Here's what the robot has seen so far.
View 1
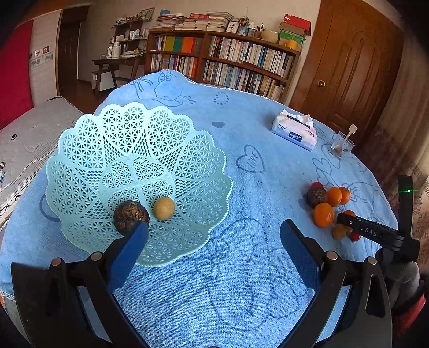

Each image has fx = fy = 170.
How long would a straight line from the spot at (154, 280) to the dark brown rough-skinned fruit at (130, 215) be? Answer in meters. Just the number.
0.069

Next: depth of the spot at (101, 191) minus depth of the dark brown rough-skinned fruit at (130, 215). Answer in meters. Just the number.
0.024

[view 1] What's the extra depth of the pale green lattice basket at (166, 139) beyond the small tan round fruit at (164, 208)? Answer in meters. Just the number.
0.065

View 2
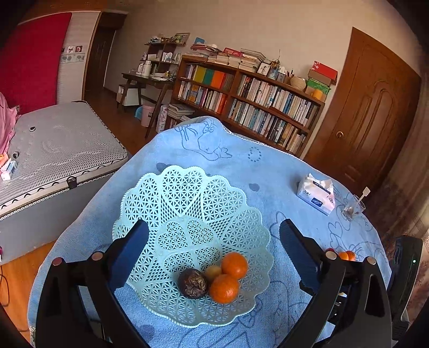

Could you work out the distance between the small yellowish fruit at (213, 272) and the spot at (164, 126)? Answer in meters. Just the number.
2.128

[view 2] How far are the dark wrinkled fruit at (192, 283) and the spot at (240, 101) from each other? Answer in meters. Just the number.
1.568

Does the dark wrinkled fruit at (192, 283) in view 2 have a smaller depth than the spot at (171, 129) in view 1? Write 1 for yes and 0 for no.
1

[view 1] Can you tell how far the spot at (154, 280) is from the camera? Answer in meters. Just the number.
0.130

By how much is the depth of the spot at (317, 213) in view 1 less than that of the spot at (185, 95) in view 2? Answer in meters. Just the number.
1.592

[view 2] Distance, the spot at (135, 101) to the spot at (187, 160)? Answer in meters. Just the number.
2.957

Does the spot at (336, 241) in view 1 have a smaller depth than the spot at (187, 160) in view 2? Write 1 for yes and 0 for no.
1

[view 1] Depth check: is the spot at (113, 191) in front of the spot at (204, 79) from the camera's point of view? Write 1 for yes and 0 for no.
1

